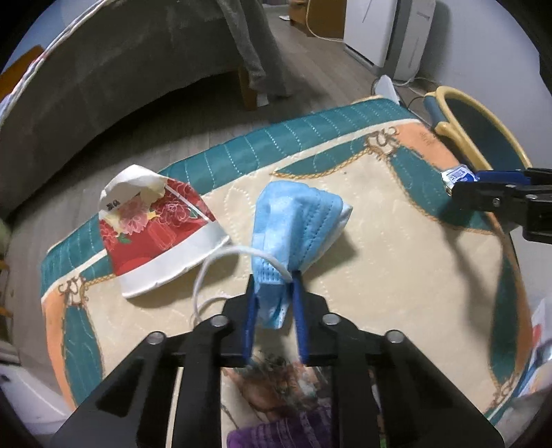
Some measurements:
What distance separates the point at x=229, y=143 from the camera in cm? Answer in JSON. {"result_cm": 17.0}
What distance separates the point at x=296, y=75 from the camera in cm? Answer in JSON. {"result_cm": 65.2}
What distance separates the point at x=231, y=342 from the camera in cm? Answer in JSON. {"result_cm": 6.9}
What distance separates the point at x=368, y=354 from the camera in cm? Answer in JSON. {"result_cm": 6.3}
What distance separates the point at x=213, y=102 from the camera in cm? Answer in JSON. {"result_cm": 58.5}
